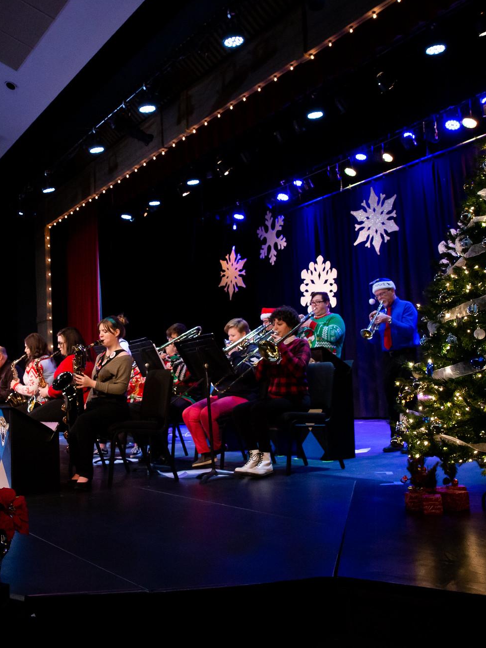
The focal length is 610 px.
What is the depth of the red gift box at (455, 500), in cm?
325.6
